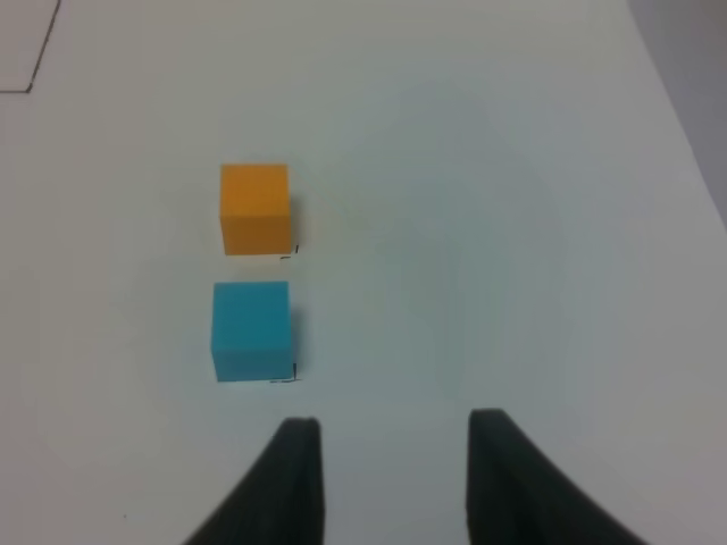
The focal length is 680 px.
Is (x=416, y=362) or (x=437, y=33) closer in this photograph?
(x=416, y=362)

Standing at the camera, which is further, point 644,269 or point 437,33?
point 437,33

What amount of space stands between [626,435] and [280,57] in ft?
1.22

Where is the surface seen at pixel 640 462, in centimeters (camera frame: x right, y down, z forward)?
(4.6, 3.1, 11.5)

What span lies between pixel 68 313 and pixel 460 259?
0.780 ft

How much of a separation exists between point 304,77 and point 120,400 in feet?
0.94

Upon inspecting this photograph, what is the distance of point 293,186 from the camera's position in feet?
1.53

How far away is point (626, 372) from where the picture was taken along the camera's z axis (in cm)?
39.6

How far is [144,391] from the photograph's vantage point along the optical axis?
1.225ft

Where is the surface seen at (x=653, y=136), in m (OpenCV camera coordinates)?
(0.217, -0.104, 0.512)

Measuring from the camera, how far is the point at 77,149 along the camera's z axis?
18.63 inches

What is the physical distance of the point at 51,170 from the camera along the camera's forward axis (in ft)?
1.51

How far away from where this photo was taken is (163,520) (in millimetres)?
331

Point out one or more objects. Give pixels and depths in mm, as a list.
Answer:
- orange block (255,208): 398 mm
- blue block (250,329): 355 mm

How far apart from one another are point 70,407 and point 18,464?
3.7 cm

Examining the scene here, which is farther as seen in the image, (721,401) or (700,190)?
(700,190)

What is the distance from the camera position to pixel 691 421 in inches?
14.87

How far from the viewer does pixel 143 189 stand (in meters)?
0.46
